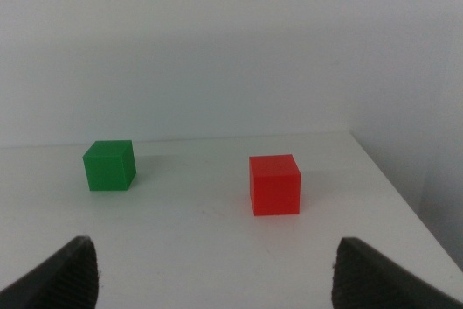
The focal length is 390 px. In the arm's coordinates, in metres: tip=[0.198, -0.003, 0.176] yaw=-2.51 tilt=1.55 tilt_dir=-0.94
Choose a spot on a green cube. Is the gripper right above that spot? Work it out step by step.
Green cube: at (109, 162)
Spot straight below the gripper: below the picture
Offset right in the picture ≈ -0.125 m
Offset up in the picture ≈ 0.365 m
Picture right, in the arm's axes = (cos(yaw), sin(yaw)) = (cos(-2.51), sin(-2.51)) = (-0.807, -0.590)
Picture up, in the arm's axes = (-sin(yaw), cos(yaw)) = (0.590, -0.807)
Move = offset right × picture right + offset up × picture up = -0.125 × (-0.807, -0.590) + 0.365 × (0.590, -0.807) = (0.316, -0.221) m
Goal = tip + move = (0.198, -0.003) + (0.316, -0.221) = (0.514, -0.224) m
Length of the move = √(0.316² + (-0.221)²) = 0.386 m
Lined up (within 0.02 m)? 0.386 ≥ 0.02, so no
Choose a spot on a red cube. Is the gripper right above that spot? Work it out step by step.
Red cube: at (274, 170)
Spot straight below the gripper: below the picture
Offset right in the picture ≈ 0.071 m
Offset up in the picture ≈ 0.296 m
Picture right, in the arm's axes = (cos(yaw), sin(yaw)) = (cos(-2.51), sin(-2.51)) = (-0.807, -0.590)
Picture up, in the arm's axes = (-sin(yaw), cos(yaw)) = (0.590, -0.807)
Move = offset right × picture right + offset up × picture up = 0.071 × (-0.807, -0.590) + 0.296 × (0.590, -0.807) = (0.117, -0.281) m
Goal = tip + move = (0.198, -0.003) + (0.117, -0.281) = (0.315, -0.284) m
Length of the move = √(0.117² + (-0.281)²) = 0.304 m
Lined up (within 0.02 m)? 0.304 ≥ 0.02, so no
